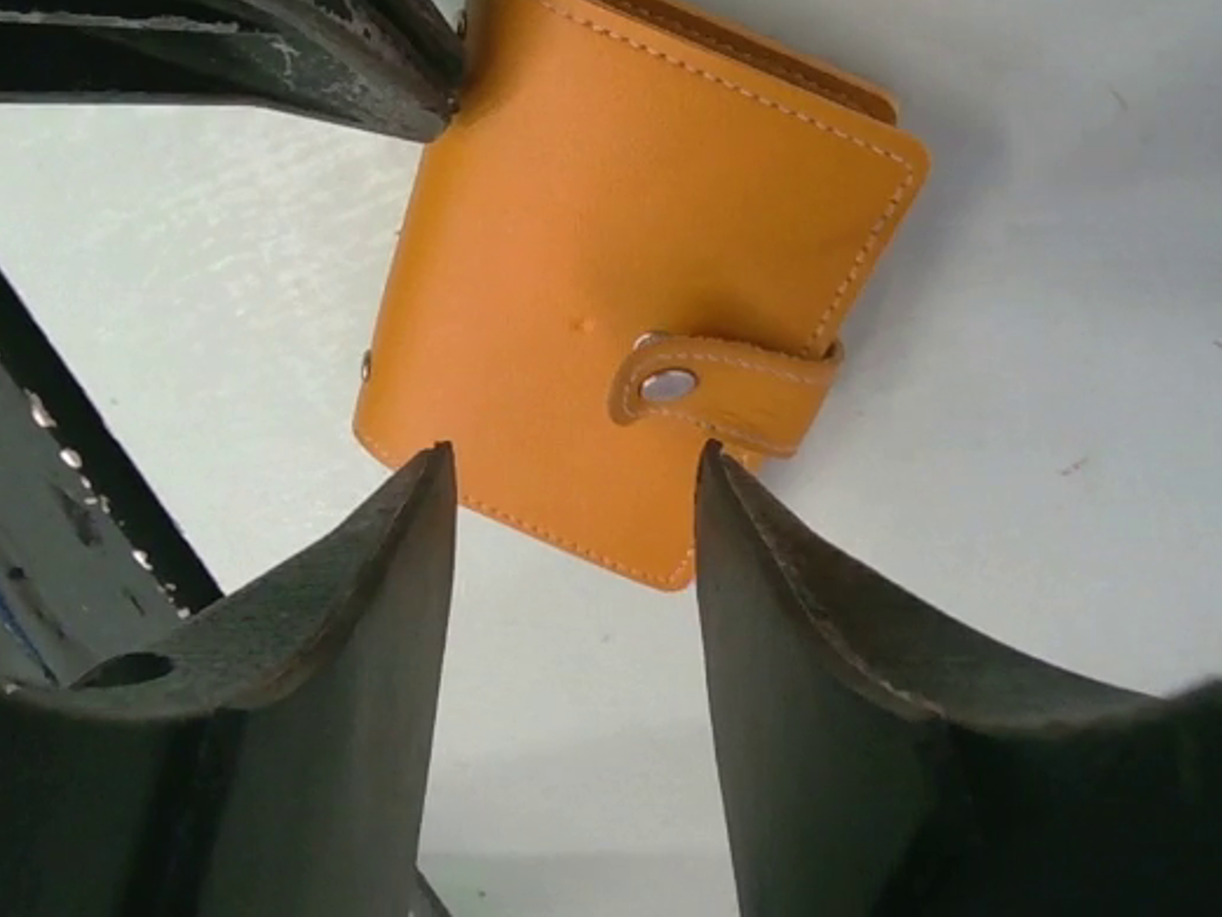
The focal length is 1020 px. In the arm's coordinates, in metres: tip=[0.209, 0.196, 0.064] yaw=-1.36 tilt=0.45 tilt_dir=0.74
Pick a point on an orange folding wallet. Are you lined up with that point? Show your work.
Orange folding wallet: pixel (667, 179)
Where the gripper would land: (611, 378)
Offset right in the picture ≈ 0.008 m
Offset up in the picture ≈ 0.035 m
Picture right, in the arm's axes = (cos(yaw), sin(yaw)) = (cos(-1.36), sin(-1.36)) = (0.209, -0.978)
Picture up, in the arm's axes = (-sin(yaw), cos(yaw)) = (0.978, 0.209)
Move = offset right × picture right + offset up × picture up = 0.008 × (0.209, -0.978) + 0.035 × (0.978, 0.209) = (0.036, -0.001) m
New position = tip + move = (0.209, 0.196) + (0.036, -0.001) = (0.245, 0.195) m
Distance to move = √(0.036² + (-0.001)²) = 0.036 m
Lined up (within 0.02 m)? 0.036 ≥ 0.02, so no
